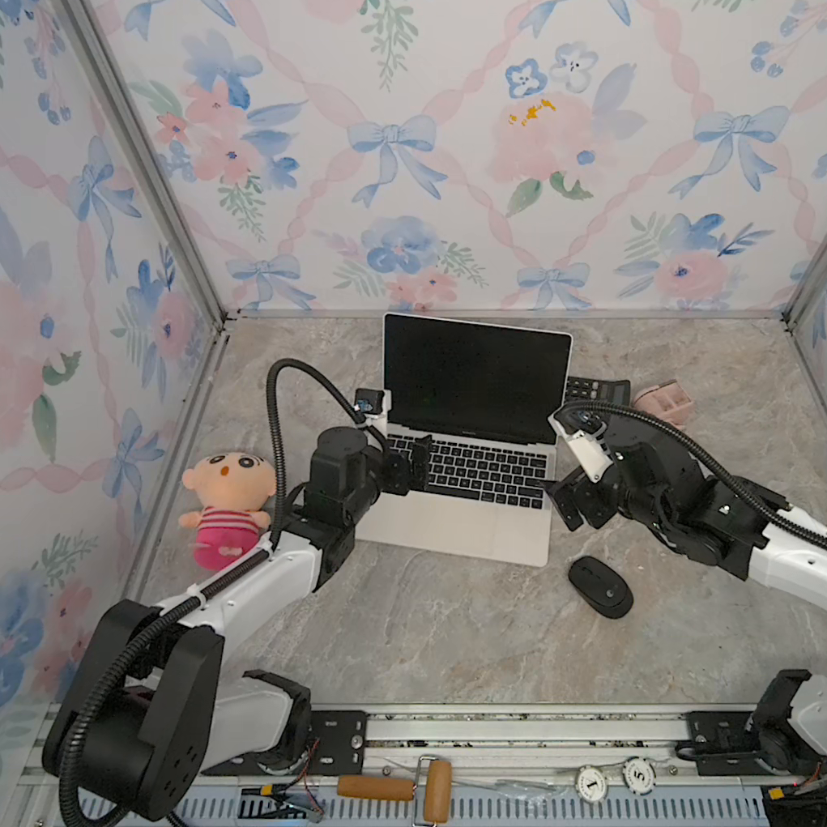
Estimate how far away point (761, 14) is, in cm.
83.8
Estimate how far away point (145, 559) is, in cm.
92.9
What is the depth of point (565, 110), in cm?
93.8
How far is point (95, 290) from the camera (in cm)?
86.8
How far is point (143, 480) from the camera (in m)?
1.005
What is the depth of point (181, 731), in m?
0.418
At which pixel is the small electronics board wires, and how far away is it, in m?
(283, 799), 0.728 m
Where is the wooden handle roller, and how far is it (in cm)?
(432, 779), 71.5 cm
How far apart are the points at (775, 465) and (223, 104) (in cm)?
105.6
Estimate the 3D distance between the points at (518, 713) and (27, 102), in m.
0.992
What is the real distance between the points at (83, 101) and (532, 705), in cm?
103.3
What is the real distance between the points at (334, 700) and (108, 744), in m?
0.416
